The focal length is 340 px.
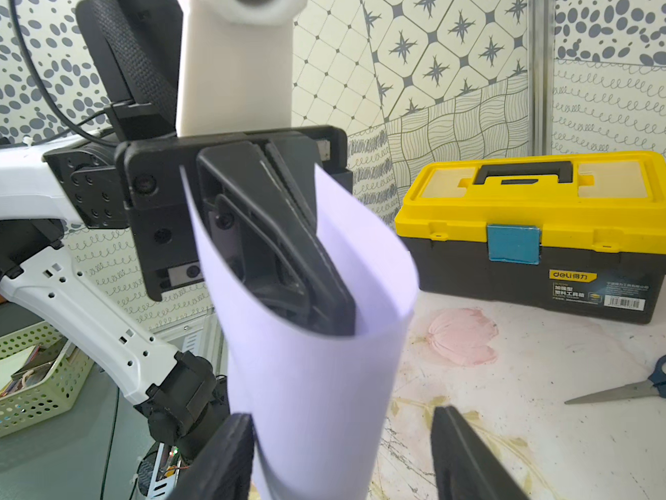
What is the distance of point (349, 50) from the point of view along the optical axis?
594mm

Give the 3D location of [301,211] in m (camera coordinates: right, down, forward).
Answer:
(-0.010, -0.012, 0.108)

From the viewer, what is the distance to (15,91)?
0.54 metres

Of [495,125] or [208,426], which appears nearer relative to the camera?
[208,426]

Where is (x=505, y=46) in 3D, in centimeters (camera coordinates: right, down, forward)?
(34.1, -37.4, 64.8)

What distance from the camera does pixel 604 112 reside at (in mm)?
582

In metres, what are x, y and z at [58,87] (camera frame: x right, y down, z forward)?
(-0.441, -0.244, 0.545)

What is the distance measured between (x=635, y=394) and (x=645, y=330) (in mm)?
106

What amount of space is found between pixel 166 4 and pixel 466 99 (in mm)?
650

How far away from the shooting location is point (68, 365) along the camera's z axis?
675 mm

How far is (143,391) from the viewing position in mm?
432

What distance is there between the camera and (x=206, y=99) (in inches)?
5.27

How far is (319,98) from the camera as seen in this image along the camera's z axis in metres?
0.62

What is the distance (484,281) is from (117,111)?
525mm

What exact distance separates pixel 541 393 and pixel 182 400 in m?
0.46

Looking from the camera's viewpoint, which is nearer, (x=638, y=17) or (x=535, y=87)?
(x=638, y=17)

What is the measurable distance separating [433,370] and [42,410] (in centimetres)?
70.2

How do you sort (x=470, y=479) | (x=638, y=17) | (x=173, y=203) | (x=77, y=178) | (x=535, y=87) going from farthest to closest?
1. (x=535, y=87)
2. (x=638, y=17)
3. (x=77, y=178)
4. (x=173, y=203)
5. (x=470, y=479)

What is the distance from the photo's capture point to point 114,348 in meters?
0.42

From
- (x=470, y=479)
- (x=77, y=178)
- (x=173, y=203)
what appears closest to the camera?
(x=470, y=479)

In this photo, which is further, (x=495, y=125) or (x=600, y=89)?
(x=495, y=125)

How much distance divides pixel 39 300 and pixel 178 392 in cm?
18.4

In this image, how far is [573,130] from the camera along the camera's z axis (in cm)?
65.9
